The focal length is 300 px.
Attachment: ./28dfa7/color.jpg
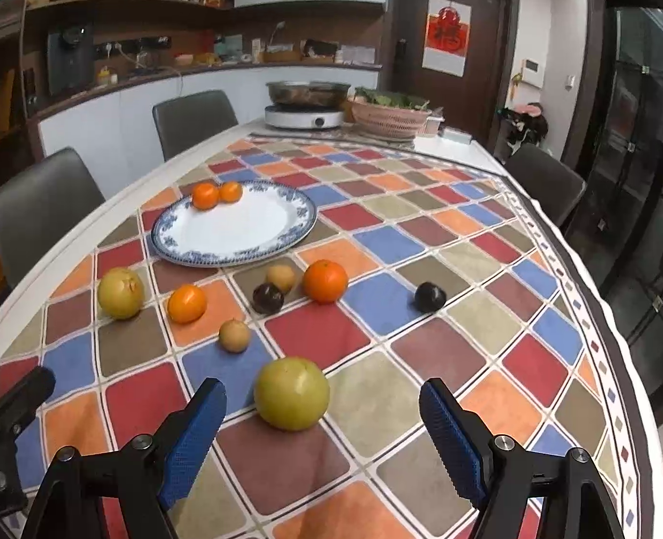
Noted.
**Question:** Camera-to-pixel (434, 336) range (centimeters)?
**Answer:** 24.8

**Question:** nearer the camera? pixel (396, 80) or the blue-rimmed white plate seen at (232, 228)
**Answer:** blue-rimmed white plate seen at (232, 228)

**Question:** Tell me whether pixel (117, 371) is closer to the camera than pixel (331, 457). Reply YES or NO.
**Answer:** NO

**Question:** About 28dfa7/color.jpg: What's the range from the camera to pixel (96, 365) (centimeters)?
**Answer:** 18.9

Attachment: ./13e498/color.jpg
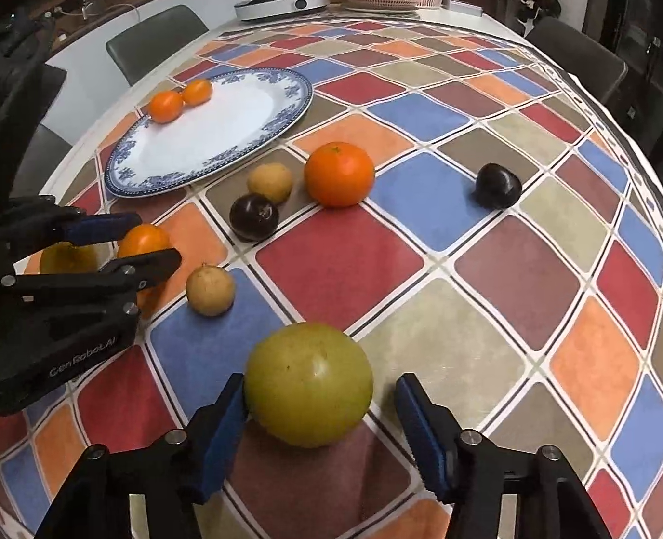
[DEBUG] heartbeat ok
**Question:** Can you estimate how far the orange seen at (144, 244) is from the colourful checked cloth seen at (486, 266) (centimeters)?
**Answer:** 19.1

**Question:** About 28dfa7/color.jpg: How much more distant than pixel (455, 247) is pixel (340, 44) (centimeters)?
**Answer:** 133.1

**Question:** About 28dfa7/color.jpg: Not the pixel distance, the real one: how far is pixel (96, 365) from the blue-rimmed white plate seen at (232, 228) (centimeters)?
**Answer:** 23.1

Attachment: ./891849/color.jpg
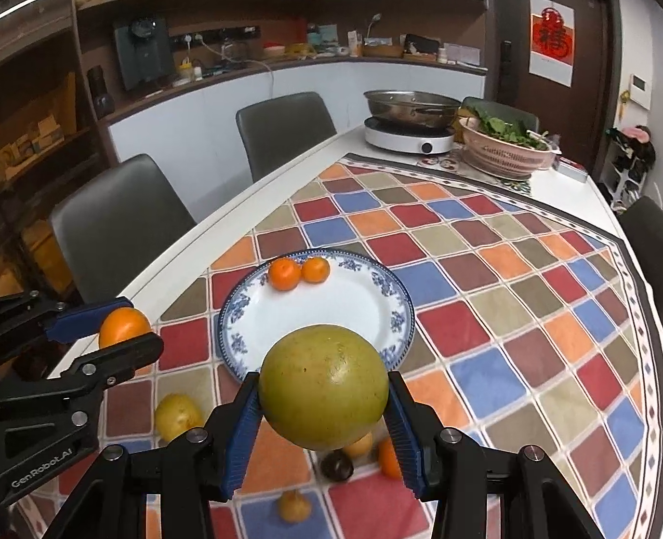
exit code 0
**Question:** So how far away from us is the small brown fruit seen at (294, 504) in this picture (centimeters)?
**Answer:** 16.6

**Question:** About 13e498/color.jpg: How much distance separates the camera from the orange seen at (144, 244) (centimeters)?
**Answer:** 14.5

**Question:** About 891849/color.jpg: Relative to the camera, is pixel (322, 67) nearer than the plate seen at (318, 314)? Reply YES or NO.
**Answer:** NO

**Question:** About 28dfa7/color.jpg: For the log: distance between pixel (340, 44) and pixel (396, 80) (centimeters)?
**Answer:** 53.1

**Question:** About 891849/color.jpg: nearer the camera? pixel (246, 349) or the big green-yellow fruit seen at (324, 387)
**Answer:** big green-yellow fruit seen at (324, 387)

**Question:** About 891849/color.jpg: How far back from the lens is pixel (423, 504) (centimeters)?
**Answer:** 17.4

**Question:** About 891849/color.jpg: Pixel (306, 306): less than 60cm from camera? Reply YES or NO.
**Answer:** YES

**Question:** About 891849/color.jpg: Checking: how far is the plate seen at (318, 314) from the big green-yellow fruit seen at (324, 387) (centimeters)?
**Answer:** 24.8

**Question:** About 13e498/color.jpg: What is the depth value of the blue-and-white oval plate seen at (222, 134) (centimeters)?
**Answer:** 23.1

